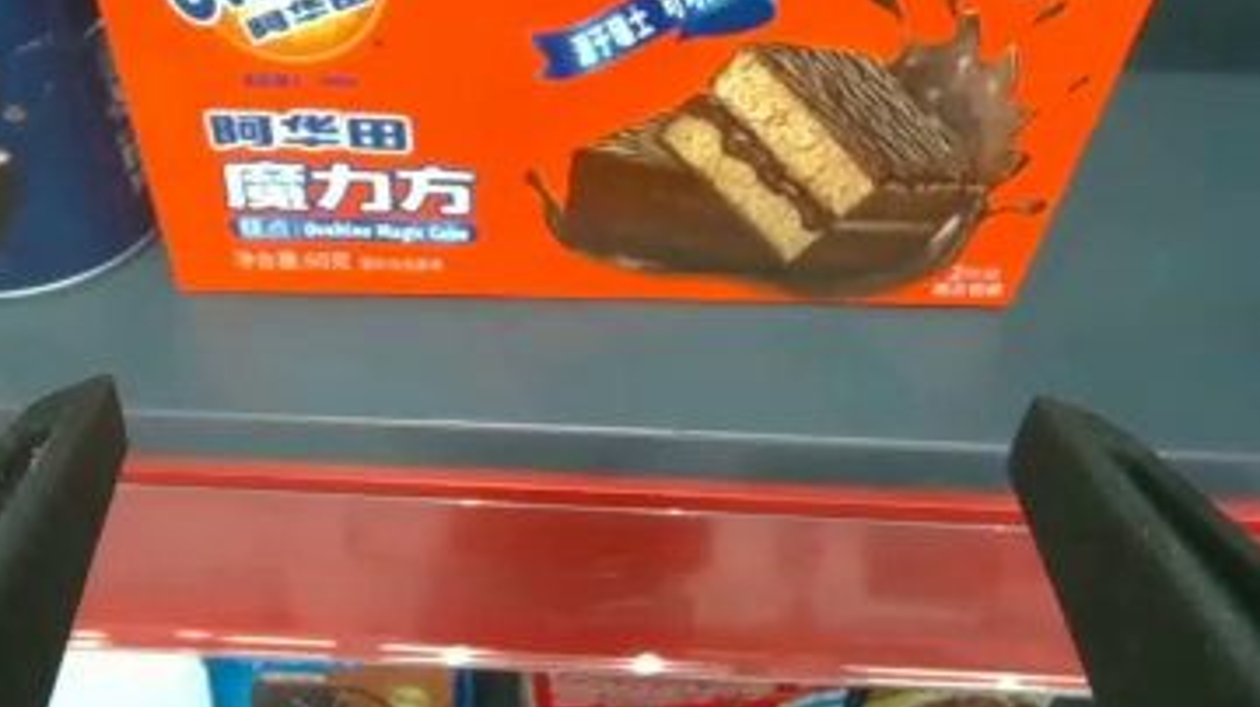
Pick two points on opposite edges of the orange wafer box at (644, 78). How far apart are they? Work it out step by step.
Real span ≈ 17.7 cm
Edges: (124, 78), (1114, 78)
Span in pixels = 1114 - 124 = 990 px
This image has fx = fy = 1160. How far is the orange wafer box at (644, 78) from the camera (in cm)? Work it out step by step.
Depth = focal length × real span / span in pixels = 1160 × 17.7 / 990 = 20.7 cm
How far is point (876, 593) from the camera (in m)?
0.221
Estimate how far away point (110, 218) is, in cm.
24.4
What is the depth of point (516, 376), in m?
0.231
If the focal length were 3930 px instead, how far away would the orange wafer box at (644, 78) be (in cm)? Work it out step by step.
Depth = focal length × real span / span in pixels = 3930 × 17.7 / 990 = 70.3 cm
